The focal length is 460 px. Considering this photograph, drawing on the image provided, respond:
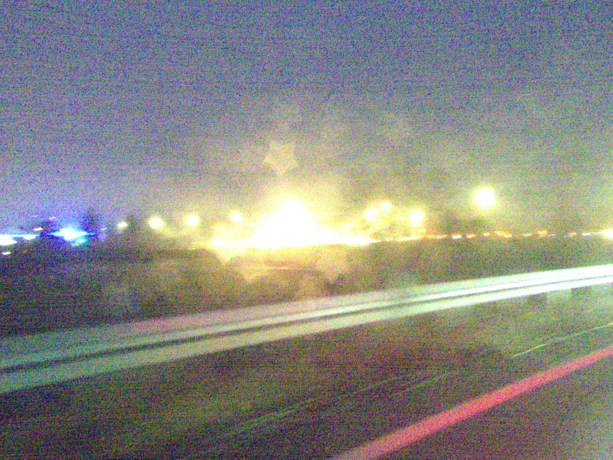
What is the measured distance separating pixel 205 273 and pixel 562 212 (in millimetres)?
56760

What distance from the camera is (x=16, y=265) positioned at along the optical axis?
6887 centimetres

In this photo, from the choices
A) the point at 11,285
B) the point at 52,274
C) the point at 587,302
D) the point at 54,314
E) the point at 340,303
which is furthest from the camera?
the point at 52,274

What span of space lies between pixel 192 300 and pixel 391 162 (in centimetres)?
4726

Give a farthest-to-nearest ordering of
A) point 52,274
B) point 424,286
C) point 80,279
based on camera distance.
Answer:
point 52,274 → point 80,279 → point 424,286

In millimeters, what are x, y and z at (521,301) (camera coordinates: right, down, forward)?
(4000, 1283, 9057)

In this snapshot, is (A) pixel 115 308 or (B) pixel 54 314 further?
(A) pixel 115 308

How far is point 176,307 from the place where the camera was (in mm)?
37376

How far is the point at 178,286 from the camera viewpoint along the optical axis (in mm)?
52608

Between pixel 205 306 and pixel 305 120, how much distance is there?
36767 millimetres

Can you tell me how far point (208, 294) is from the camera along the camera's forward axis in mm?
45440

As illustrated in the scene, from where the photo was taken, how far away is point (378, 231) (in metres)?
76.2

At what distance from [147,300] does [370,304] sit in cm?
2017

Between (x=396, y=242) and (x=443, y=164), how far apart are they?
47.7 ft

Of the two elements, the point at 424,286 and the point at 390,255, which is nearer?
the point at 424,286

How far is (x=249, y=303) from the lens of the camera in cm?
3918

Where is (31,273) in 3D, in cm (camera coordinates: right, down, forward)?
(-4077, 619, 6623)

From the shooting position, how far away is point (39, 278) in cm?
6091

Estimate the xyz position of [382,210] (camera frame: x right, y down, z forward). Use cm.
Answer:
(1148, -288, 7186)

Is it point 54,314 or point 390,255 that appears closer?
point 54,314

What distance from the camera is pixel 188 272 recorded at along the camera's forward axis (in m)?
67.9

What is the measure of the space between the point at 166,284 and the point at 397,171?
133ft

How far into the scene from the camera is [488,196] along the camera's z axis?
1622 centimetres
